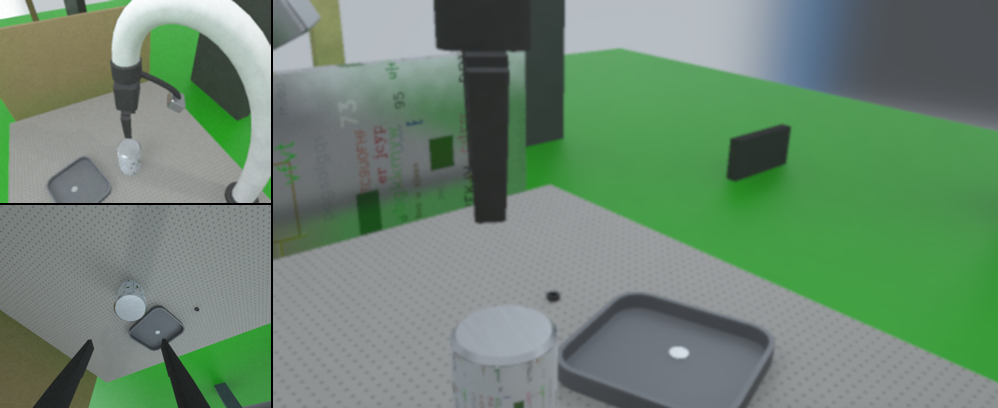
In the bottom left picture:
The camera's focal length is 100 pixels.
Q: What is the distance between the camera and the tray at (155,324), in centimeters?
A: ~38.3 centimeters
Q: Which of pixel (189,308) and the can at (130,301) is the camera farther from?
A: pixel (189,308)
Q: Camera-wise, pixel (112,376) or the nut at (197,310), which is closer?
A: the nut at (197,310)
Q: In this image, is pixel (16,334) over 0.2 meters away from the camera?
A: yes
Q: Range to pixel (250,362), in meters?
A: ~1.773 meters
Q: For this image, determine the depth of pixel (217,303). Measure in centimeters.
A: ~34.8 centimeters
